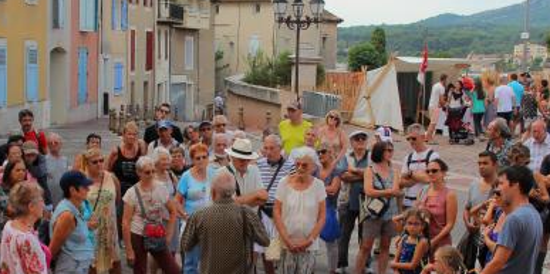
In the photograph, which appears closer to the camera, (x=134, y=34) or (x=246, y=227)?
(x=246, y=227)

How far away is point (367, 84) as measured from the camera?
23.6 metres

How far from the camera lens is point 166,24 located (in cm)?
4494

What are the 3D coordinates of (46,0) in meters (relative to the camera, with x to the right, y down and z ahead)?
(-7.47, -4.45, 24.32)

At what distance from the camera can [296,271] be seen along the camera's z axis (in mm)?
6929

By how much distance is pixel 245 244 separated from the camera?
568 cm

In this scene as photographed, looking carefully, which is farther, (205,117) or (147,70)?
(205,117)

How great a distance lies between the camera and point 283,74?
39.6m

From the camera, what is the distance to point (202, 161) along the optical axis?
747 cm

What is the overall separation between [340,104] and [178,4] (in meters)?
23.1

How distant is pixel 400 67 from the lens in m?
24.4

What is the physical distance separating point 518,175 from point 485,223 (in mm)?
1328

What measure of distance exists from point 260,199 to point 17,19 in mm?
17122

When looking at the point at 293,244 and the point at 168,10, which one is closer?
the point at 293,244

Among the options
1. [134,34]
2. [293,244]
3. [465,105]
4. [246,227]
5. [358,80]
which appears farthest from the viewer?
[134,34]

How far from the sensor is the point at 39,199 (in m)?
4.97

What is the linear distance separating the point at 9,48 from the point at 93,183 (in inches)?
639

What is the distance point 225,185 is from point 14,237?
1553 millimetres

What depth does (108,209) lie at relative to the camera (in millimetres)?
6934

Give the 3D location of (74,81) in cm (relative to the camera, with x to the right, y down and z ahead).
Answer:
(-744, -205, 2780)

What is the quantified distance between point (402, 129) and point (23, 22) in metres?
11.8

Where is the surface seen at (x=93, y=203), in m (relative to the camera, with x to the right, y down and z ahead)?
(-1.65, 0.61, 6.82)

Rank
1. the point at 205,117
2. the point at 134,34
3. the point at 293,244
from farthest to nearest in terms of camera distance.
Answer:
1. the point at 205,117
2. the point at 134,34
3. the point at 293,244
